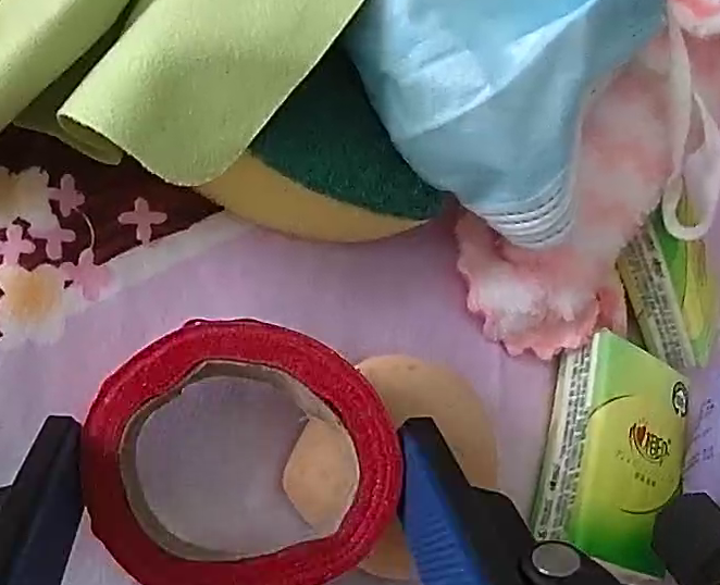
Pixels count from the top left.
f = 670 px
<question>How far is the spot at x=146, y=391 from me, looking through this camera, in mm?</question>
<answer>Its depth is about 110mm.</answer>
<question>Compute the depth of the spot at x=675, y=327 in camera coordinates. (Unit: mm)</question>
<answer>I'd say 201mm.</answer>
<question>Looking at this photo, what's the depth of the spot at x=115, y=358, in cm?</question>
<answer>That's 12.9cm.</answer>
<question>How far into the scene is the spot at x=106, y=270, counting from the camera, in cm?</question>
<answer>Close to 13.3cm.</answer>
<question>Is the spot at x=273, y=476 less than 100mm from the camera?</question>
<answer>no</answer>
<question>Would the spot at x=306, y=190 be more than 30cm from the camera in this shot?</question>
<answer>no</answer>
